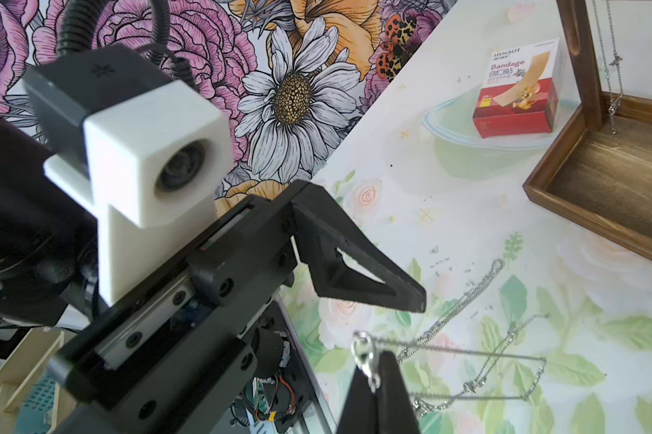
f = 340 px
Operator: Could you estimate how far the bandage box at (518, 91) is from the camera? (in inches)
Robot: 19.4
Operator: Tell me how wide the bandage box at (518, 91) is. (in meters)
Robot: 0.109
